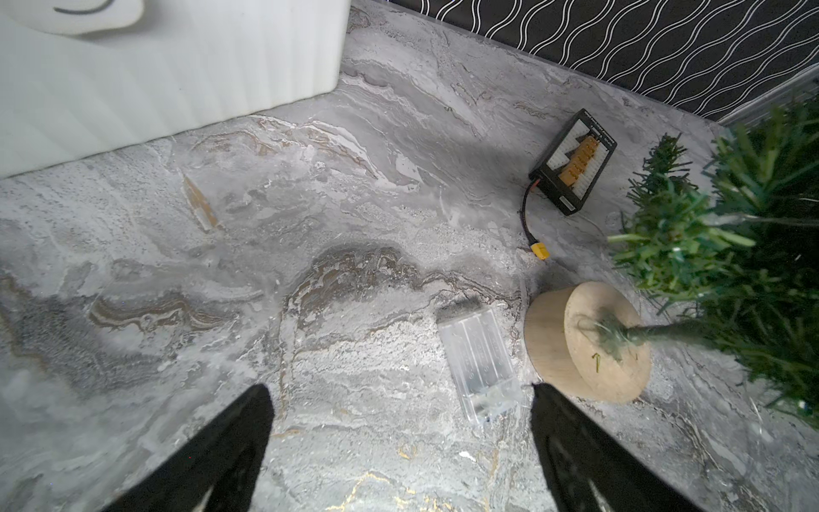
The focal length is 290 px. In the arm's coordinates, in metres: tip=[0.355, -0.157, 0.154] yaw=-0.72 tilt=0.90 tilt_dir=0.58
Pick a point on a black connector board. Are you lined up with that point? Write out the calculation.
Black connector board: pixel (574, 167)
Spot straight below the gripper: (344, 382)
Gap right in the image ≈ 0.256 m
Gap up in the image ≈ 0.221 m
Image right, in the arm's axes = (cos(yaw), sin(yaw)) = (cos(-0.72), sin(-0.72)) = (0.752, -0.659)
Image up, in the arm's axes = (-sin(yaw), cos(yaw)) = (0.659, 0.752)
Move = gap right × image right + gap up × image up = 0.256 × (0.752, -0.659) + 0.221 × (0.659, 0.752) = (0.338, -0.003) m
Goal = tip + move = (0.355, -0.157) + (0.338, -0.003) = (0.693, -0.160) m
Distance to move = √(0.338² + (-0.003)²) = 0.338 m
Lined up (within 0.02 m)? 0.338 ≥ 0.02, so no
